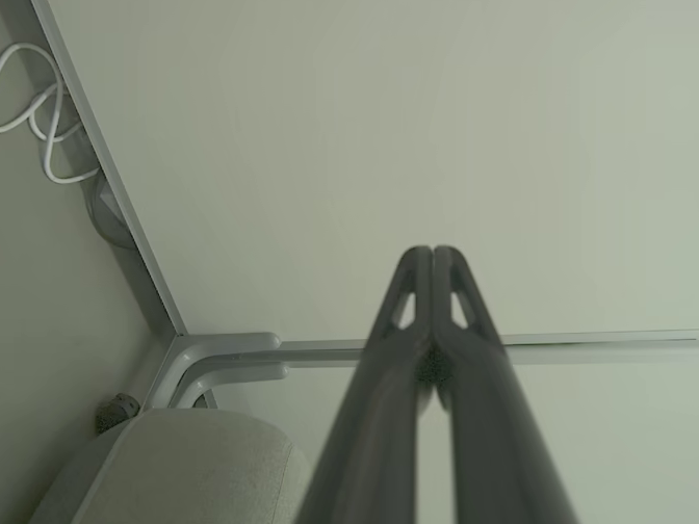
Between point (x=248, y=18) and point (x=279, y=438), which is further from where the shot was taken?
Point (x=279, y=438) is deeper.
Estimate depth: point (x=622, y=164).
I'd estimate 0.659 meters.
How far away does point (x=80, y=420) sit from the point where this was shot?
Around 0.840 meters.
Can you tell how far point (x=687, y=3) is from the camera?
Looks like 0.522 meters.
Does point (x=48, y=491) lie beyond 1 meter of the camera? Write 1 for yes and 0 for no.
0
Compute the norm of the vector from point (x=80, y=420) to point (x=48, y=491).
Roughly 0.102 meters in a straight line.
Tell me if point (x=473, y=147) is nearer to the camera than 1.1 meters. Write 1 for yes and 0 for no.
1
Estimate the true distance between point (x=687, y=3) and point (x=248, y=18).
That's roughly 0.533 meters.
